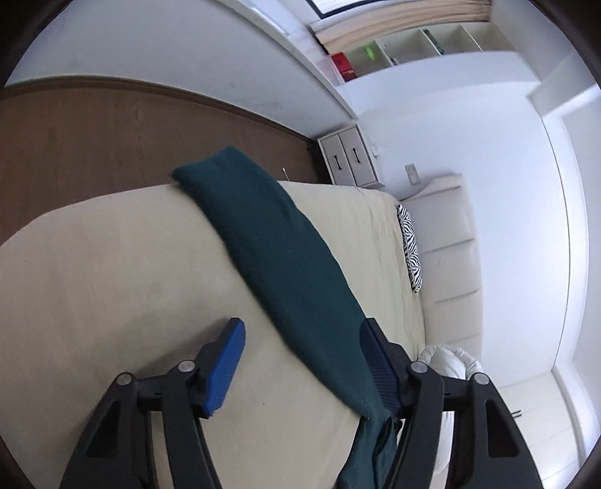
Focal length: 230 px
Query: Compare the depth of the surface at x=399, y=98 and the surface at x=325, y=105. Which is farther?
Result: The more distant is the surface at x=399, y=98.
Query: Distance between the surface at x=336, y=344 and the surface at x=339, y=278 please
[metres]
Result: About 0.08 m.
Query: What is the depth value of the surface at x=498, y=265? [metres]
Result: Estimated at 1.57 m.
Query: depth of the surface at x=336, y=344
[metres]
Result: The camera is 0.23 m from the surface at x=336, y=344.
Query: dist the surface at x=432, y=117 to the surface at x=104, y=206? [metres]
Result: 2.46 m or so.
